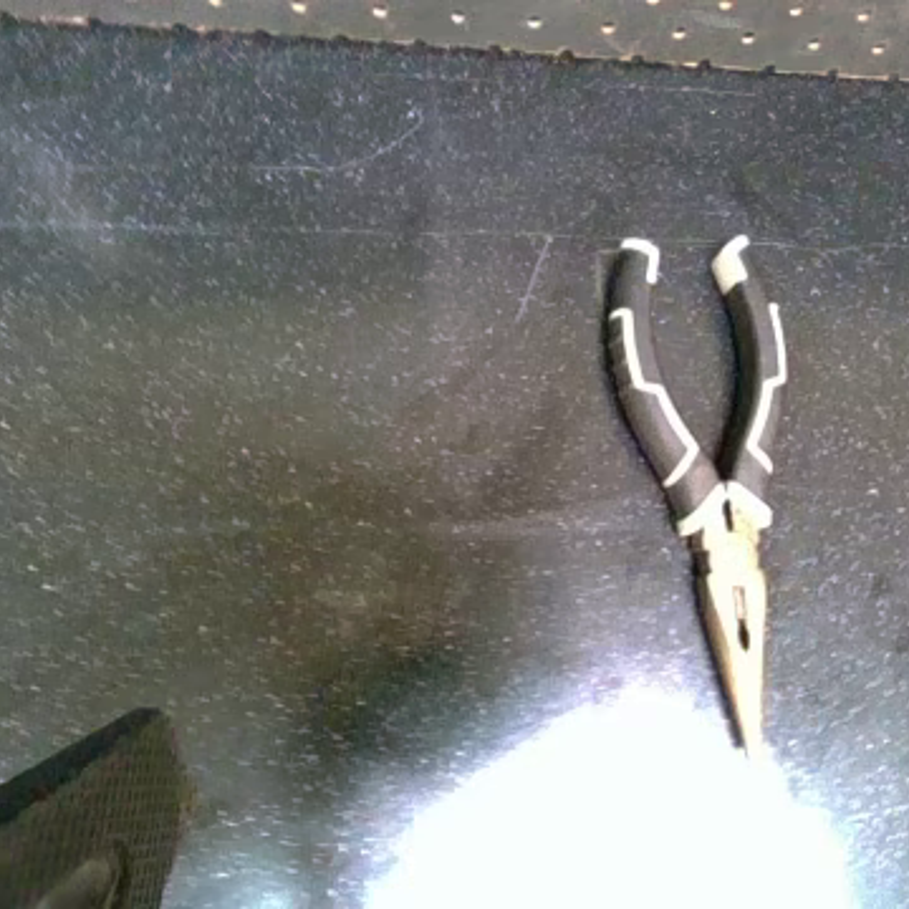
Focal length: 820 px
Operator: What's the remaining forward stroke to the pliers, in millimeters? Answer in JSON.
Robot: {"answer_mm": 153}
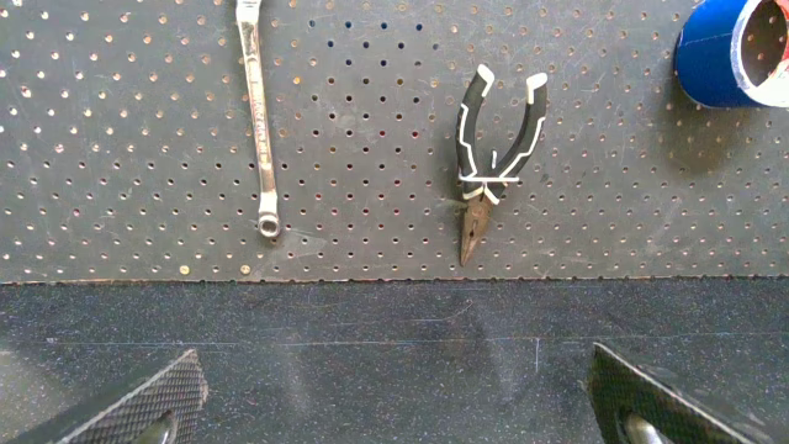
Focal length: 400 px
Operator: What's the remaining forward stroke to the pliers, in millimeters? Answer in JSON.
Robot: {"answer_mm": 215}
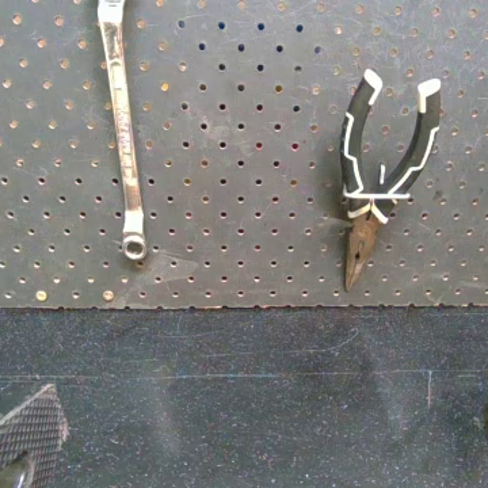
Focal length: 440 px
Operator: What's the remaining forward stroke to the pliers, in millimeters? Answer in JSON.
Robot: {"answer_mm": 217}
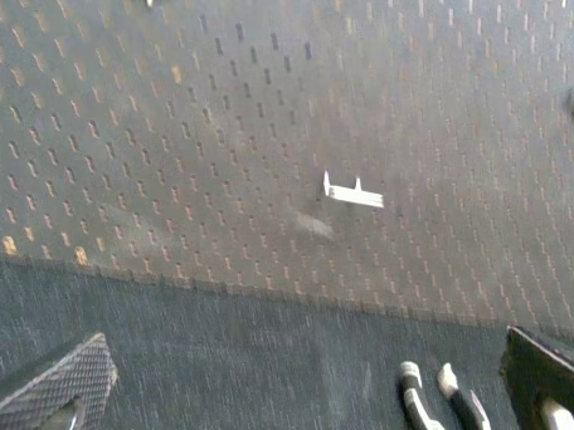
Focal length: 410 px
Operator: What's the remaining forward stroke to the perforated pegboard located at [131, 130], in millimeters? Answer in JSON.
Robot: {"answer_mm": 217}
